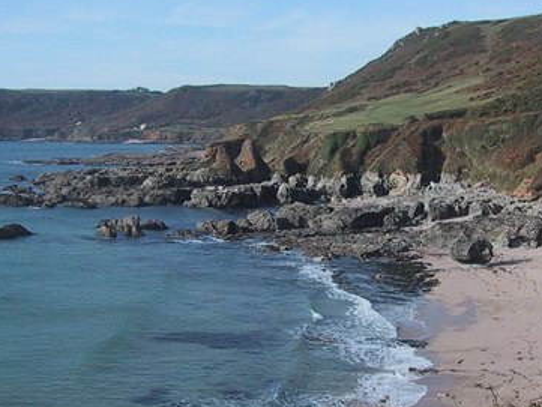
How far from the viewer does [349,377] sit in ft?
68.1

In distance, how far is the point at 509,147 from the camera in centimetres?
5469

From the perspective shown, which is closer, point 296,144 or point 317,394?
point 317,394

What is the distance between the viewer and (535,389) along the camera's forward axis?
58.3ft

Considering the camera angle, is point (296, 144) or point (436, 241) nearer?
point (436, 241)

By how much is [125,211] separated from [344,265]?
30.6 metres

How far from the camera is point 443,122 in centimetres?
6422

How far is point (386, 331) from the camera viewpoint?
25241 millimetres

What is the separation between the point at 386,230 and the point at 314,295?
52.5ft

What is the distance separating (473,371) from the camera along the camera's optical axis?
2008 centimetres

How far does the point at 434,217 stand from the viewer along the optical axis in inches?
1852

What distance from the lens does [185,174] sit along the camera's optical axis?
7889 cm

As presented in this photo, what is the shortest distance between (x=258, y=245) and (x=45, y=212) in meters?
23.5

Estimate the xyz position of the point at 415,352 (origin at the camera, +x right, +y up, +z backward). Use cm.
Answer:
(417, -430, -2270)

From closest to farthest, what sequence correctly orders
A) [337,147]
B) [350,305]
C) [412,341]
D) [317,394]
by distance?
[317,394] < [412,341] < [350,305] < [337,147]

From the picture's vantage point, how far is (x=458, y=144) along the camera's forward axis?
2373 inches

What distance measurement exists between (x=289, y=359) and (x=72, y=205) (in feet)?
150

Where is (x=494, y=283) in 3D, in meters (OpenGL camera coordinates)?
(8.72, -3.10, -30.46)

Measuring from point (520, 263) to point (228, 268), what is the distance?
1338cm

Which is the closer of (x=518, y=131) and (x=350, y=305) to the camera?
(x=350, y=305)

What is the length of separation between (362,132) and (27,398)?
175ft

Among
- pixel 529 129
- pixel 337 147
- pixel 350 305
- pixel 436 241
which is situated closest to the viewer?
pixel 350 305

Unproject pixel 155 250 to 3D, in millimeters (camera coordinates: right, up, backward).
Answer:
(-6231, -2525, -43155)
